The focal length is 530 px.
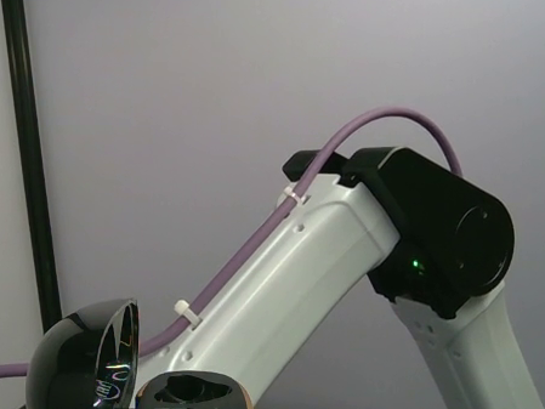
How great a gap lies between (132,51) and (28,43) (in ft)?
0.74

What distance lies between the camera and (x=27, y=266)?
0.94 m

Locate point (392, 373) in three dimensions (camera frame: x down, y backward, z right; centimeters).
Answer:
(25.1, -82.8, 17.4)

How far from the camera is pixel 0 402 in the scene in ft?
2.85

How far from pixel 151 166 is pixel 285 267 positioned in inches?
25.40

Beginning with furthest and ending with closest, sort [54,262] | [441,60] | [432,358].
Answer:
[54,262] > [441,60] > [432,358]

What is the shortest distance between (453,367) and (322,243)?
0.16m

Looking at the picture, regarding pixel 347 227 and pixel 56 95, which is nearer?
pixel 347 227

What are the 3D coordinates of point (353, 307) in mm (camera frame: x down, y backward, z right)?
(155, -828, 118)

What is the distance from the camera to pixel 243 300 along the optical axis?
0.28 m

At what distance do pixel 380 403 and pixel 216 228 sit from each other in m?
0.37

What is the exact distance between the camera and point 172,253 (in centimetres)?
90.5

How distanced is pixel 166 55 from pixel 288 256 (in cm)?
64.8

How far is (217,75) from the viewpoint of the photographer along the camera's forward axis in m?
0.83

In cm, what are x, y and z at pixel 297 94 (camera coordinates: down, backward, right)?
(-16.6, -80.6, 3.5)

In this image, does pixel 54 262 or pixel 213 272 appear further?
pixel 54 262

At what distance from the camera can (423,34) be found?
749 millimetres

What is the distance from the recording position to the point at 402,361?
0.82m

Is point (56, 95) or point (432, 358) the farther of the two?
point (56, 95)

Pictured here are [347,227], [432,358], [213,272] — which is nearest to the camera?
[347,227]

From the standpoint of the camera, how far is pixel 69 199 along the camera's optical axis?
95.1 cm

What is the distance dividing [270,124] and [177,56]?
0.19 meters

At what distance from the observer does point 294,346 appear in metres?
0.29
